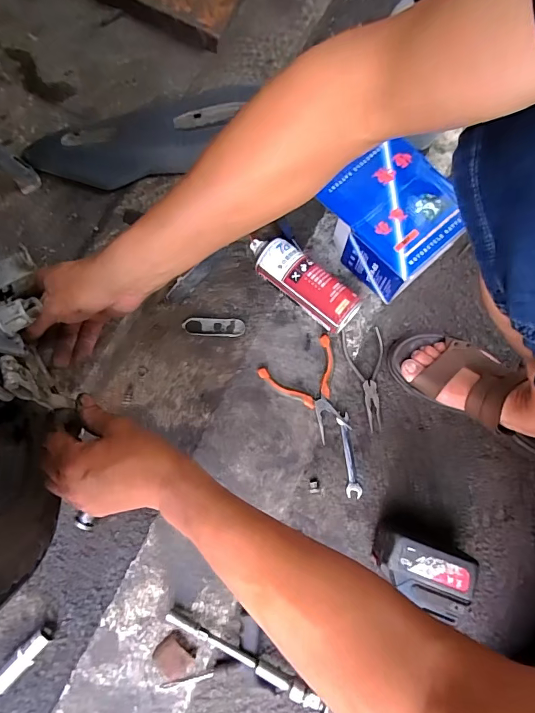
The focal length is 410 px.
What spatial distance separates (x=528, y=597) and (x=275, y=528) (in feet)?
1.47

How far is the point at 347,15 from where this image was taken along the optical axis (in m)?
0.75

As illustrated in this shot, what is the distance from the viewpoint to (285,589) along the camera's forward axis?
0.27 m

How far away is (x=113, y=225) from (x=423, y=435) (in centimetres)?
55.7

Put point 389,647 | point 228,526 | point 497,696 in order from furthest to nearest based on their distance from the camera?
point 228,526 → point 389,647 → point 497,696

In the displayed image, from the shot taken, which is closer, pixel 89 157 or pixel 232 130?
pixel 232 130

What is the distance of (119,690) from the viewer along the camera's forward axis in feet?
1.71

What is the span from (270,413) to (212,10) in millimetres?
647

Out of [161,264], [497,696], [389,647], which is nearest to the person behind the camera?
[497,696]

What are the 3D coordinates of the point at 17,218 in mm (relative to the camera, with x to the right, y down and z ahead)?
(-373, -207, 607)

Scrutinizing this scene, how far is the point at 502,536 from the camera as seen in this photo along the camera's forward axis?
0.55 m

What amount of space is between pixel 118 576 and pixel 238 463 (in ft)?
0.72

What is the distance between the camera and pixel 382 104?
0.27 metres

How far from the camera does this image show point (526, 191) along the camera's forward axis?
220 mm

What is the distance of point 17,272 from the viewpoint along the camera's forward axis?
0.32 meters

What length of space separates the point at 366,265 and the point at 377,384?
0.577ft

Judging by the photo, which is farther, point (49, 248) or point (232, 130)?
point (49, 248)

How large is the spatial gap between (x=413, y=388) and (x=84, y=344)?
0.44m

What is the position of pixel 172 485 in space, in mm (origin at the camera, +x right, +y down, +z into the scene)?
(-79, 107, 335)

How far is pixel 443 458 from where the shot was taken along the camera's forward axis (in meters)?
0.58

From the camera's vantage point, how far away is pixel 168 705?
1.696ft

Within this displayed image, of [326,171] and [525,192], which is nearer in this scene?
[525,192]

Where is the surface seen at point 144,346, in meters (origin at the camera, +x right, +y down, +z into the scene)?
(-0.190, -0.016, 0.627)
